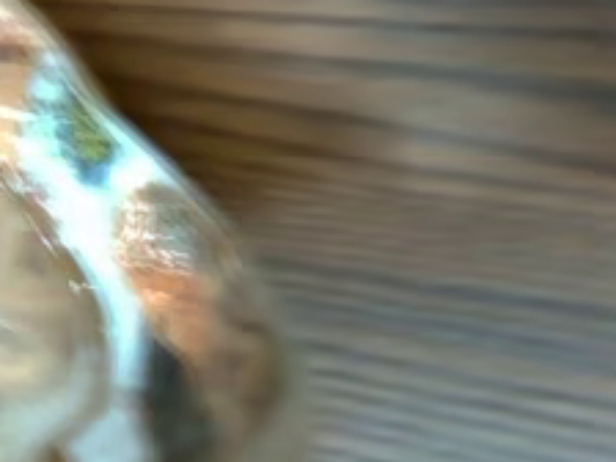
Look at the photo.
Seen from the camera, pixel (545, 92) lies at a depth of 143 mm.
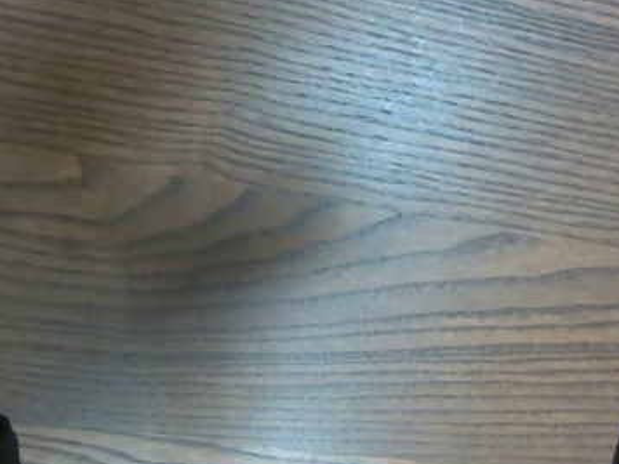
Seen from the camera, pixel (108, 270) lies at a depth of 238 mm.
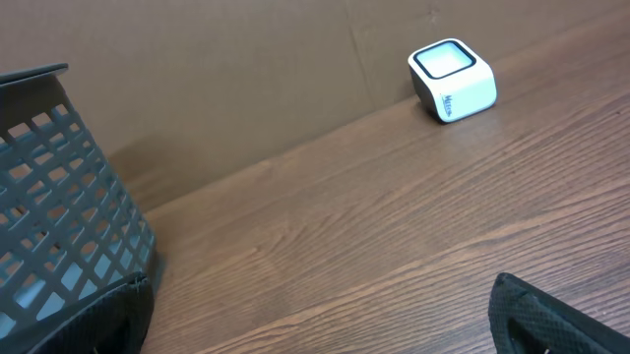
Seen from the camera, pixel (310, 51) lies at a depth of 555 mm.
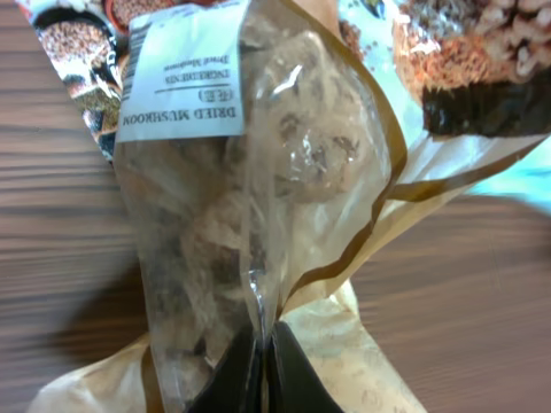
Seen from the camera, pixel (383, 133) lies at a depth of 179 mm.
